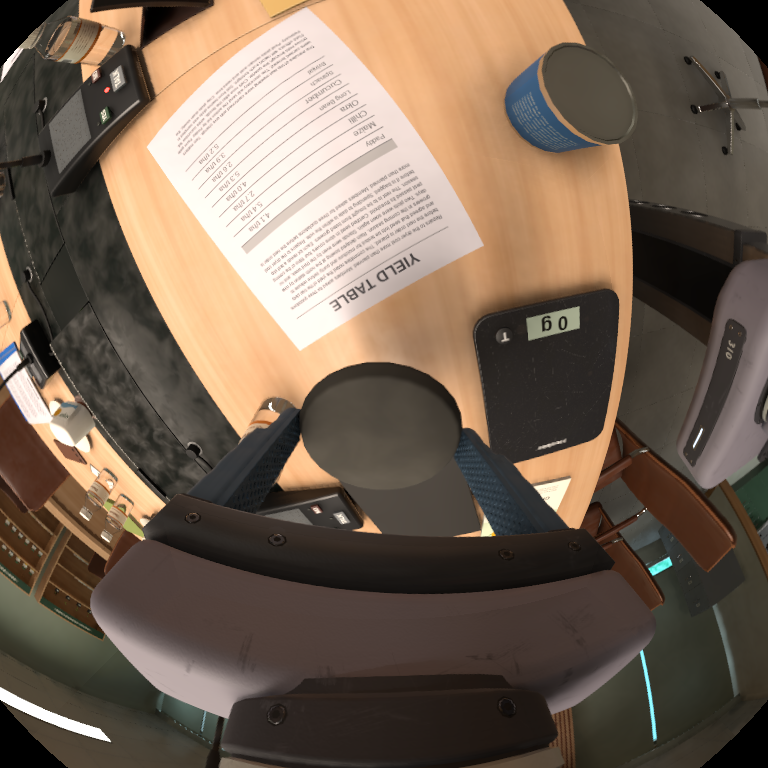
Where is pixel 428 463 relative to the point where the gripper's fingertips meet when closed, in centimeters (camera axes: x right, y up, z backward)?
(3.4, -2.0, 0.4)

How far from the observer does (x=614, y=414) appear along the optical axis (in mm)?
340

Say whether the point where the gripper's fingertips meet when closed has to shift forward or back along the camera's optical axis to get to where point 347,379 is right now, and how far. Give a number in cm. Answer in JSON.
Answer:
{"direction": "back", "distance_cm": 4.0}

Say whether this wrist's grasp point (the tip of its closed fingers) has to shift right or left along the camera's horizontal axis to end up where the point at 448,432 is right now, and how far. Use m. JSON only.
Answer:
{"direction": "right", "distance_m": 0.044}

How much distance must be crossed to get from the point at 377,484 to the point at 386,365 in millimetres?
99

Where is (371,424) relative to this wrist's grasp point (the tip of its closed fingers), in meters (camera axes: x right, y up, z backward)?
(-0.005, 0.011, 0.023)

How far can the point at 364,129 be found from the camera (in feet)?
0.604

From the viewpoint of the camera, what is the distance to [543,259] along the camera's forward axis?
0.239 metres

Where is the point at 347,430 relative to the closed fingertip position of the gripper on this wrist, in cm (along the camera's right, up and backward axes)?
(-2.0, 0.6, 1.9)

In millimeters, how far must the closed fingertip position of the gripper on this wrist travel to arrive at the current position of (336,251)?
164

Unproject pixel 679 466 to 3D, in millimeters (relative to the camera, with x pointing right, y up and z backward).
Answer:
(2521, -704, -1596)

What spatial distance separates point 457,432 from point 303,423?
98 millimetres

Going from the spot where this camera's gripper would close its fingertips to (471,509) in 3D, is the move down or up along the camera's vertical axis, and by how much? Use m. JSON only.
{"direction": "down", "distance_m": 0.166}

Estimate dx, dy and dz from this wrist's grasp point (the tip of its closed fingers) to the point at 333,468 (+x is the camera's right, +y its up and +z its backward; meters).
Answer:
(-0.033, -0.026, -0.003)

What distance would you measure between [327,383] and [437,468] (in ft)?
0.323

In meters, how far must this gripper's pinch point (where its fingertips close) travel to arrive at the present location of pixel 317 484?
0.278

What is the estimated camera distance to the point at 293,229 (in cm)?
23.5

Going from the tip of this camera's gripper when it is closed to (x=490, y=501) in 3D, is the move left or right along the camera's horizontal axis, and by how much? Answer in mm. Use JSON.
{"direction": "right", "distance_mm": 56}

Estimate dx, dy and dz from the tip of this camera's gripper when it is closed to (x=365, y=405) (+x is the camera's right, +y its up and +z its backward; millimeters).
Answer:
(-8, 23, 31)

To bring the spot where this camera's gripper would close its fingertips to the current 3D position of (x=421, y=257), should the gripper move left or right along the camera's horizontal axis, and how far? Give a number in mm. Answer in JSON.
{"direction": "right", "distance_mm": 36}
